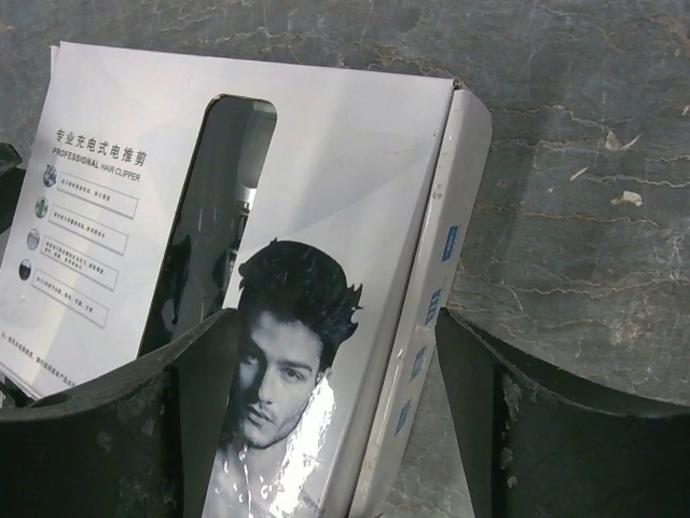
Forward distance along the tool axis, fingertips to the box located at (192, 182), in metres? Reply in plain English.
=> Moving straight along its axis, the tool tip reaches the level of the box located at (192, 182) after 0.081 m.
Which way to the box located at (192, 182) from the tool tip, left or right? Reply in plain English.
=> In this image, the box located at (192, 182) sits on the gripper's left.
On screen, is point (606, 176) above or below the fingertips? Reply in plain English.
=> In the image, point (606, 176) is above the fingertips.
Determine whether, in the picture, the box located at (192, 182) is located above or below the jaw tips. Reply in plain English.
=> The box located at (192, 182) appears above the jaw tips in the picture.
